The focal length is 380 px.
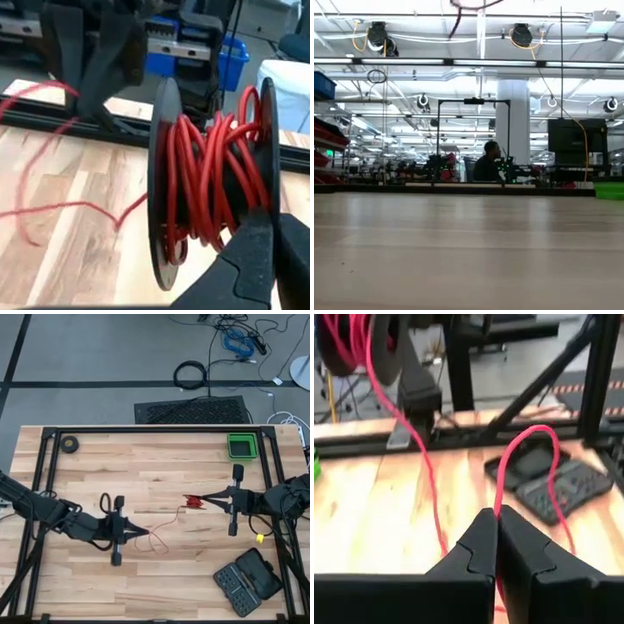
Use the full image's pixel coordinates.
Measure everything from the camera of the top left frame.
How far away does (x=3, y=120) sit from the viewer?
0.713 meters

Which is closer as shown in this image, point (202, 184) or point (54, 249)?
point (202, 184)

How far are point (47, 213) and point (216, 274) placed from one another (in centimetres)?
50.9

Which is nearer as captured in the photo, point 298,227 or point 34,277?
point 298,227

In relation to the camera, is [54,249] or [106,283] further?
[54,249]

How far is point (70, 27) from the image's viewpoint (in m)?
0.278

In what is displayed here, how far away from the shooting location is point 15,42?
322 mm

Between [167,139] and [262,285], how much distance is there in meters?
0.071

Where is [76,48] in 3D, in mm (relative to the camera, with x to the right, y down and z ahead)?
(-50, -72, 275)

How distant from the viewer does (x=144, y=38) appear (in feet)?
0.940

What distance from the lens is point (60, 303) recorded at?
17.11 inches

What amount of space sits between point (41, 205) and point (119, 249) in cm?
13.0

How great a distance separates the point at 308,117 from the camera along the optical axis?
1813 mm

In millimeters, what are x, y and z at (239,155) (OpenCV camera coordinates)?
(28, 0, 124)

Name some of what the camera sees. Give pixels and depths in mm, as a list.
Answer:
- reel (211,183): 122 mm

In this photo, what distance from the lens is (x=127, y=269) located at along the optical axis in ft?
1.587

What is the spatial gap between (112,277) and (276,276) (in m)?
0.407

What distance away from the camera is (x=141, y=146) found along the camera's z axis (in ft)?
2.366
